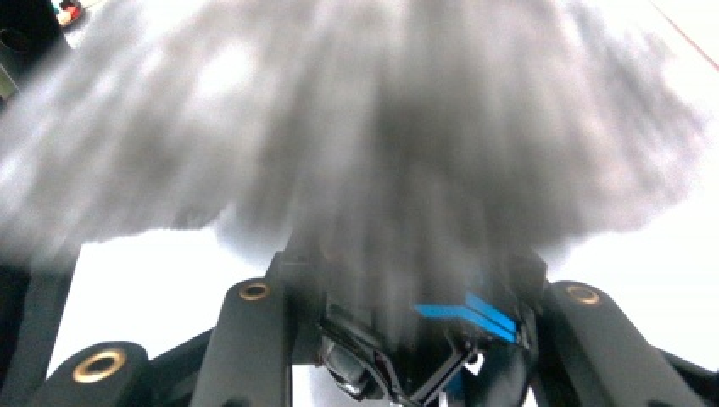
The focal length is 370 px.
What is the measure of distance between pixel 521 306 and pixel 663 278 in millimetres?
92

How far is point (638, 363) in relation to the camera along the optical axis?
52 millimetres

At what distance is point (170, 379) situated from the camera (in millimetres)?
60

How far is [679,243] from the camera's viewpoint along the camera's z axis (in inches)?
5.18

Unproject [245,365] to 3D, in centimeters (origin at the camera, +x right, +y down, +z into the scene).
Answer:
(-1.6, 2.3, 5.2)

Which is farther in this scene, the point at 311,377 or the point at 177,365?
the point at 311,377

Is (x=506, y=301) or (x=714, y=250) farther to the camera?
(x=714, y=250)

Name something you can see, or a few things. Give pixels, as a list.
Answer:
- blurred cloth [382,128]

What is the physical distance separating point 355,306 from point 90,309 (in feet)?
0.336

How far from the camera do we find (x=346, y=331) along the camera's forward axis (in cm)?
7.4

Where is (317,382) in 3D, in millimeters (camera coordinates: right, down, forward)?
(-10, 44, 91)

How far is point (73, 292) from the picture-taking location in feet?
0.416

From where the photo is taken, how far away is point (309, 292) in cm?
7.6

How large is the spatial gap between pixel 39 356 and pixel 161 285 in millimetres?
125

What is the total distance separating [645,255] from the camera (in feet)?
0.426

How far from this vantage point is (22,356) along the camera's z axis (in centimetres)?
18.9

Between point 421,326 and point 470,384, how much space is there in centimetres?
1.4

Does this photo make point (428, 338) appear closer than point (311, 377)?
Yes
